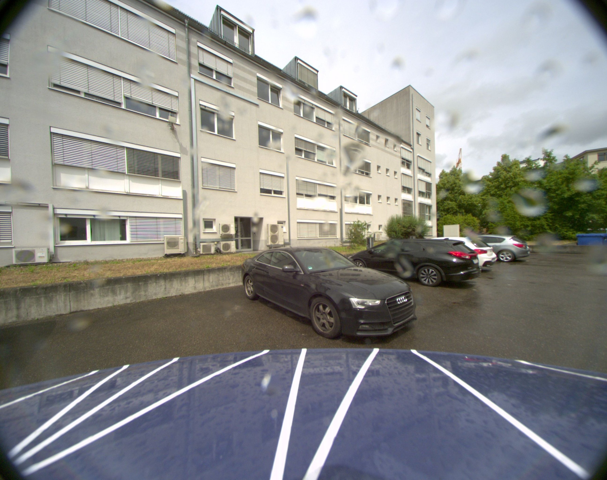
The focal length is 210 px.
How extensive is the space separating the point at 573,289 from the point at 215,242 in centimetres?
1391

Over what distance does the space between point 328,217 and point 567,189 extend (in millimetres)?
20661

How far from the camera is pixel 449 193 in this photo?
36.7 m

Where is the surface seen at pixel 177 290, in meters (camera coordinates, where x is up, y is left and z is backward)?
(-1.31, 3.50, -5.87)

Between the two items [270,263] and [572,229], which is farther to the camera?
[572,229]

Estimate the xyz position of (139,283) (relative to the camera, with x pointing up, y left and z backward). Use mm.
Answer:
(-1043, 4154, -5356)

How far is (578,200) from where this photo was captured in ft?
57.2

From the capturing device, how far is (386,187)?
74.4 ft

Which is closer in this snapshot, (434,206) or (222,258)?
(222,258)

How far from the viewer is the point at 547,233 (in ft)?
64.8

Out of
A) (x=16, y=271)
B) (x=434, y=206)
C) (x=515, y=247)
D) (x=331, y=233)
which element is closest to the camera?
(x=16, y=271)

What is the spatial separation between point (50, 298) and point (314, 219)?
13383 millimetres

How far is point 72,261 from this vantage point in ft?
27.5

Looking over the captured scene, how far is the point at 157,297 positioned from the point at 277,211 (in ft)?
31.4

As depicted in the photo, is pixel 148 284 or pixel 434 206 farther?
pixel 434 206

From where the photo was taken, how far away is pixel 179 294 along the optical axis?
5.92 metres

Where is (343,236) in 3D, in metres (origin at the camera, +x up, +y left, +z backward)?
(0.53, -3.29, -18.22)

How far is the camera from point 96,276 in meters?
6.26

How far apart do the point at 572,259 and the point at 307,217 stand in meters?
15.9

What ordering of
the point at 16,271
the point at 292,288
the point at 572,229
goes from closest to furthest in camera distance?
the point at 292,288 → the point at 16,271 → the point at 572,229

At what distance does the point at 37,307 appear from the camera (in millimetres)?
4331

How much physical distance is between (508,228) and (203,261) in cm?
2756

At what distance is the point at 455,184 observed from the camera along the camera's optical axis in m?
37.0
